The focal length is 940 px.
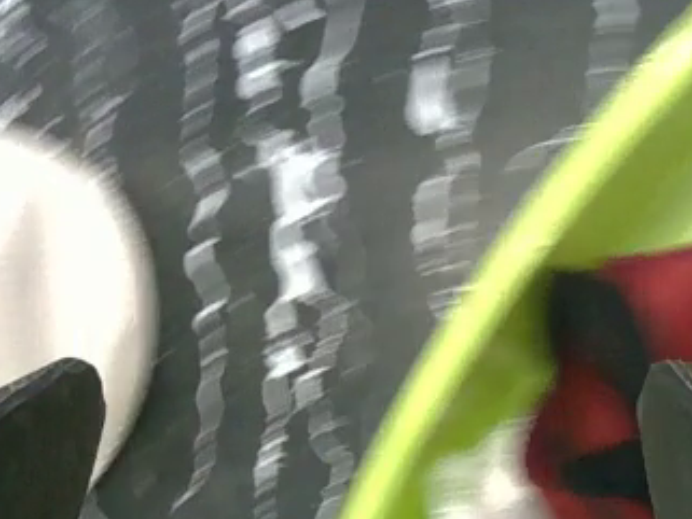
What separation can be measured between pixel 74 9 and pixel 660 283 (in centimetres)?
27.1

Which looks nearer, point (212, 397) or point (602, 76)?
point (602, 76)

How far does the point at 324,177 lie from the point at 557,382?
0.134 meters

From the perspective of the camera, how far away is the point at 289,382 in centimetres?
34.3

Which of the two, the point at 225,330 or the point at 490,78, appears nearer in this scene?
the point at 490,78

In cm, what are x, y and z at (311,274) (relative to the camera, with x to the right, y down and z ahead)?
(-1.2, 0.6, 34.5)

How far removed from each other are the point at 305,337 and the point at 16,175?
119 millimetres

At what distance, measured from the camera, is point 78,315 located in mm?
328

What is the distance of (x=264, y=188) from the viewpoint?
0.356m

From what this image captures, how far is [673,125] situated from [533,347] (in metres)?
0.073

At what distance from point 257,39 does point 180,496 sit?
17.5 cm

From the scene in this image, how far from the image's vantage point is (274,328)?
0.347 m

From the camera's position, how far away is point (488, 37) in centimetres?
33.4

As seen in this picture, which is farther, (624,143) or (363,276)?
(363,276)

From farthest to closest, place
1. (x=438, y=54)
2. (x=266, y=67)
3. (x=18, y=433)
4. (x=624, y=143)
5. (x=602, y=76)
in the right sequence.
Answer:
(x=266, y=67) → (x=438, y=54) → (x=602, y=76) → (x=624, y=143) → (x=18, y=433)

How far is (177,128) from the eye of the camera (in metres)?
0.370

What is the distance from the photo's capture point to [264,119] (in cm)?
35.9

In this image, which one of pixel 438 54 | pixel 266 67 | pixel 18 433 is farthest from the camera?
pixel 266 67

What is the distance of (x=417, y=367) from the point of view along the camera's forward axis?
0.328m

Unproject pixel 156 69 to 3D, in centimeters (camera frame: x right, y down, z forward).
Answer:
(-7.4, -7.5, 37.6)

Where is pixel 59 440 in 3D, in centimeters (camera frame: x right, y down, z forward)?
(-4.0, 2.5, 13.3)

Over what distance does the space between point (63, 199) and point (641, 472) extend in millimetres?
229

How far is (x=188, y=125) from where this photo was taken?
0.369m
